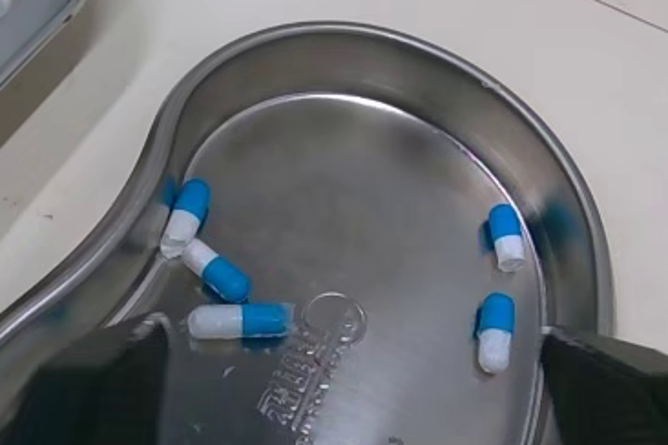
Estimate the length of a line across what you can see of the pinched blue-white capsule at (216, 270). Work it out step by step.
True size ≈ 1.9 cm
Edge pixels: (188, 244), (245, 297)
Size in the image = √((245 − 188)² + (297 − 244)²) = 78 px
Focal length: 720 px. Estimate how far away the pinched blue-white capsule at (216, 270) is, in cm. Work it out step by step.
Distance = focal length × true size / size in the image = 720 × 1.9 / 78 = 17.5 cm
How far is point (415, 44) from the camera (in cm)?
19.4
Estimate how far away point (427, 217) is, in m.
0.197
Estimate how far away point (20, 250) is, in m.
0.174
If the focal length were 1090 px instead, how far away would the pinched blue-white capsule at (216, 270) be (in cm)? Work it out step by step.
Distance = focal length × true size / size in the image = 1090 × 1.9 / 78 = 26.6 cm
